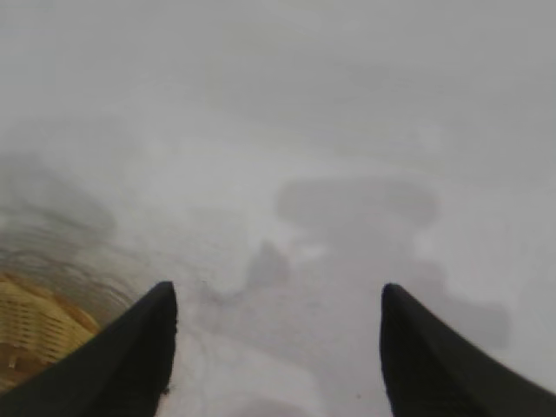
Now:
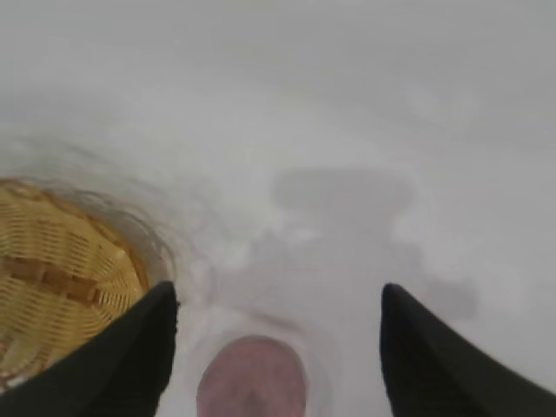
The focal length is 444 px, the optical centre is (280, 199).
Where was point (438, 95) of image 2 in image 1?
[445, 134]
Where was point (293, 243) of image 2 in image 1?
[292, 311]
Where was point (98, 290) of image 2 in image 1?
hidden
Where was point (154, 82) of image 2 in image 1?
[131, 137]
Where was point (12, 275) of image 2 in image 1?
out of view
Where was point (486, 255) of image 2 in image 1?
[518, 316]
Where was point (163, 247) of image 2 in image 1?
hidden
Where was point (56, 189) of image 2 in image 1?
[29, 261]
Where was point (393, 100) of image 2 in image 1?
[395, 141]
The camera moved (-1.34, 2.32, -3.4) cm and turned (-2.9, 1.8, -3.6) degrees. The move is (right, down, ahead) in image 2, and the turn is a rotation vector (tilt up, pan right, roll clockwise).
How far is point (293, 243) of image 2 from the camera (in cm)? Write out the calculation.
Match in image 1: (292, 311)
Lens distortion: small
With the camera's turn undone = (292, 311) rotated by (2.9, -1.8, 3.6) degrees = (272, 287)
Disparity in y = 287 - 243 = 44 px
Pixels from centre = 287 - 199 = 88 px
Depth = (focal length * move down - pixels from centre * move ahead) / disparity = (444 * 2.32 - 88 * (-3.4)) / 44 = (1030.08 - (-299.2)) / 44 = 1329.28 / 44 = 30.2 cm
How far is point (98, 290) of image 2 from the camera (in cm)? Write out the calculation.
Match in image 1: hidden, so can't triangulate
Depth ~ 30.1 cm
